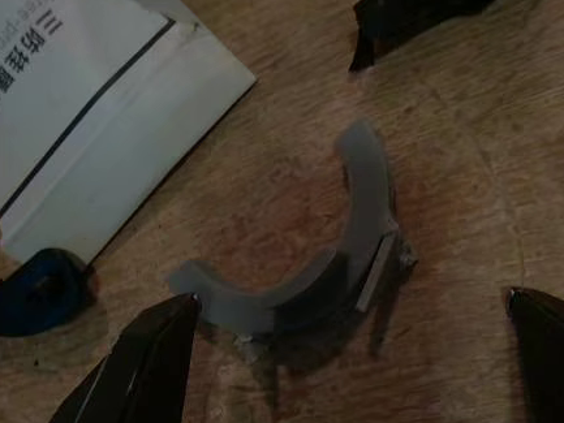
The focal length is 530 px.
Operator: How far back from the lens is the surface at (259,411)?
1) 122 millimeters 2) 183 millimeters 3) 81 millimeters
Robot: 1) 122 millimeters
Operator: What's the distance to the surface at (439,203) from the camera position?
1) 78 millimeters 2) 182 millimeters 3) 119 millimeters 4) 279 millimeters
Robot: 3) 119 millimeters
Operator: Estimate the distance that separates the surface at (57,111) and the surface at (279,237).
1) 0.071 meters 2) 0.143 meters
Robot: 1) 0.071 meters
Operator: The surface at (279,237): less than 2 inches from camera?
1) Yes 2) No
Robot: 2) No
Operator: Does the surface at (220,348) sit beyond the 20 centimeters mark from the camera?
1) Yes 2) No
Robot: 2) No
